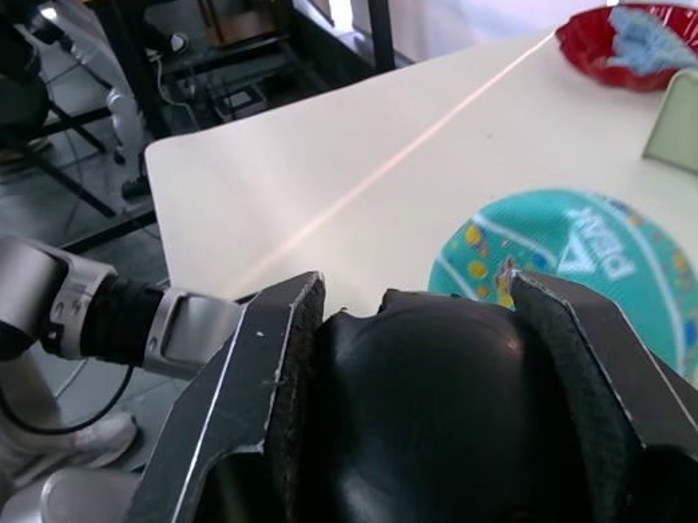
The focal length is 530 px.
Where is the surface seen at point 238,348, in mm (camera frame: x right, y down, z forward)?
(-15, 12, 71)

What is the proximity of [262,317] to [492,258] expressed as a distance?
288 mm

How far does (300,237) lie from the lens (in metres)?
0.566

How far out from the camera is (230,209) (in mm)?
624

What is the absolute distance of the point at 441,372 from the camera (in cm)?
7.1

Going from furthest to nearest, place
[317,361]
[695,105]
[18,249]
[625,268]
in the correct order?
[695,105]
[18,249]
[625,268]
[317,361]

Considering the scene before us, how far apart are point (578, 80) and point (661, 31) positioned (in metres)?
0.123

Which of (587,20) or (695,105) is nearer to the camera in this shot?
(695,105)

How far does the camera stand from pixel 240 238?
22.89 inches

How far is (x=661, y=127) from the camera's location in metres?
0.520

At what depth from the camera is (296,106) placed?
783 millimetres

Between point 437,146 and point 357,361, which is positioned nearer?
point 357,361

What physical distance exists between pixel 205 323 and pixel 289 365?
309 mm

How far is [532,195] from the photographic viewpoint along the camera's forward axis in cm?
32.6

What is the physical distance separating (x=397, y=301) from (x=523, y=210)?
26.7cm

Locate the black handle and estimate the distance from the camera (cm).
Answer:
(440,408), 6.8 cm

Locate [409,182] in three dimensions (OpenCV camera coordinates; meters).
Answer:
(0.071, -0.091, 0.602)

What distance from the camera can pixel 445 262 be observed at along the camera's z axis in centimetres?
36.5
